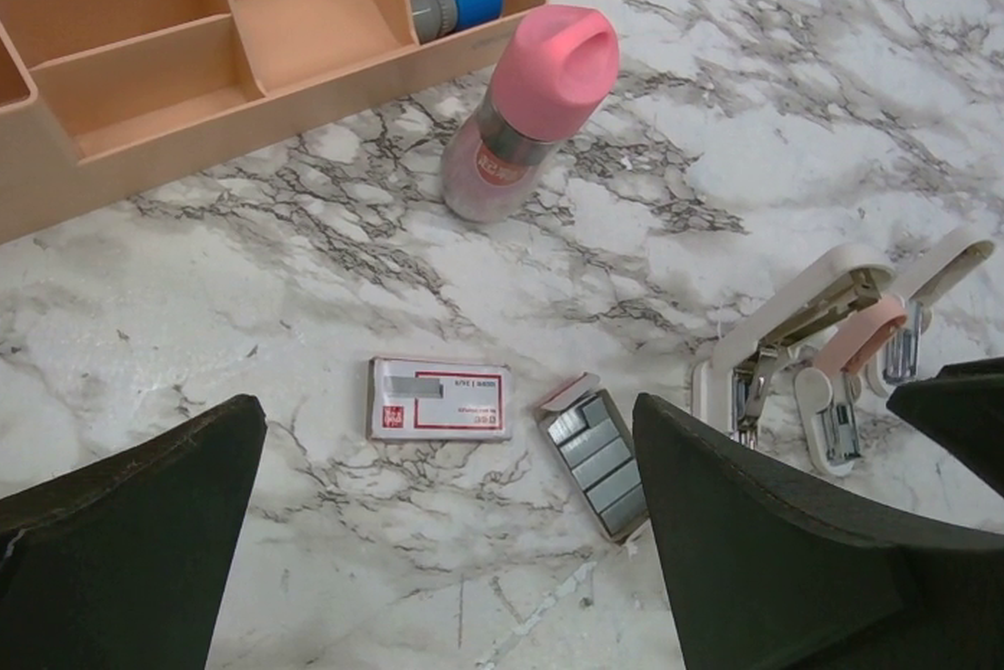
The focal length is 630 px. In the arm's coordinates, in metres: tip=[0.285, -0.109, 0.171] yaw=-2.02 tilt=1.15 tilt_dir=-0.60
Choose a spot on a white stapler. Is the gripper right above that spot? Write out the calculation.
White stapler: pixel (965, 248)
Going straight down, the gripper lands at: (355, 452)
Error right in the picture ≈ 0.342 m
Error up in the picture ≈ 0.117 m
Picture right, in the arm's axes = (cos(yaw), sin(yaw)) = (cos(-2.02), sin(-2.02)) = (-0.434, -0.901)
Picture up, in the arm's axes = (-sin(yaw), cos(yaw)) = (0.901, -0.434)
Move = error right * picture right + error up * picture up = 0.342 * (-0.434, -0.901) + 0.117 * (0.901, -0.434) = (-0.043, -0.359) m
New position = tip + move = (0.285, -0.109) + (-0.043, -0.359) = (0.242, -0.468) m
Distance to move = sqrt((-0.043)^2 + (-0.359)^2) = 0.362 m
Lined up (within 0.02 m)? 0.362 >= 0.02, so no
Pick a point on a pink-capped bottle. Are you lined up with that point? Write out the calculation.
Pink-capped bottle: pixel (558, 68)
Going straight down, the gripper lands at: (355, 452)
Error right in the picture ≈ 0.046 m
Error up in the picture ≈ 0.124 m
Picture right, in the arm's axes = (cos(yaw), sin(yaw)) = (cos(-2.02), sin(-2.02)) = (-0.434, -0.901)
Picture up, in the arm's axes = (-sin(yaw), cos(yaw)) = (0.901, -0.434)
Move = error right * picture right + error up * picture up = 0.046 * (-0.434, -0.901) + 0.124 * (0.901, -0.434) = (0.092, -0.095) m
New position = tip + move = (0.285, -0.109) + (0.092, -0.095) = (0.377, -0.204) m
Distance to move = sqrt(0.092^2 + (-0.095)^2) = 0.132 m
Lined up (within 0.02 m)? 0.132 >= 0.02, so no
